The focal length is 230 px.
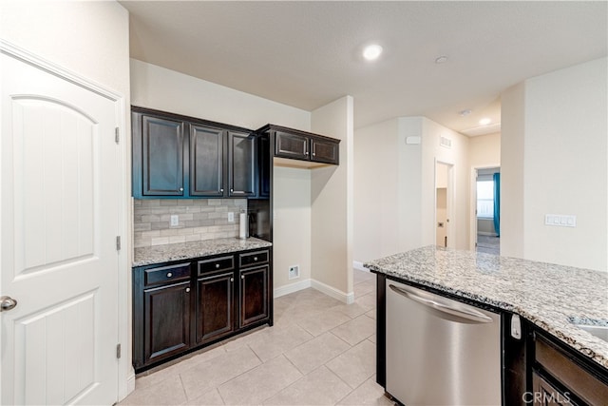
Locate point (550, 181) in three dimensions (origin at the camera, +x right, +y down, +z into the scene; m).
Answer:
(2.84, -0.25, 2.68)

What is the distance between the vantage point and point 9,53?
1136mm

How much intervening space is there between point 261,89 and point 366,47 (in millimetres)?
1425

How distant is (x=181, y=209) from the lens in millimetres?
2592

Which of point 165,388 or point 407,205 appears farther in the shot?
point 407,205

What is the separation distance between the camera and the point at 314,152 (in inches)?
121

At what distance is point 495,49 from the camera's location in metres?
2.23

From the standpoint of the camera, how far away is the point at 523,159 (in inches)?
112

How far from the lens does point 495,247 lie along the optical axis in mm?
7559

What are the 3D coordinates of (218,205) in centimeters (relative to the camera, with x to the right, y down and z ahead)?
(-104, 4, 286)

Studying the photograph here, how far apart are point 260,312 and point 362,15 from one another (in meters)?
2.91

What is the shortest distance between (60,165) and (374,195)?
4340 millimetres

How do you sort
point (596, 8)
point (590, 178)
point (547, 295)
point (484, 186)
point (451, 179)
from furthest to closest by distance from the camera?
point (484, 186) → point (451, 179) → point (590, 178) → point (596, 8) → point (547, 295)

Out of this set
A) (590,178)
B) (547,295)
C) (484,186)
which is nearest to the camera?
(547,295)

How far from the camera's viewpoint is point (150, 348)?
75.1 inches

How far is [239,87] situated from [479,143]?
5.38 metres

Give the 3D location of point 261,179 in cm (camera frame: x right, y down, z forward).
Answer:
(-50, -28, 277)

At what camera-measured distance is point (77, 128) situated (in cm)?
142

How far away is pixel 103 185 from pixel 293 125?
2.63 meters

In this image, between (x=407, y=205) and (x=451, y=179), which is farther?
(x=451, y=179)

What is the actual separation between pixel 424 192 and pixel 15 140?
15.3ft

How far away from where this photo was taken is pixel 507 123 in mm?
3113
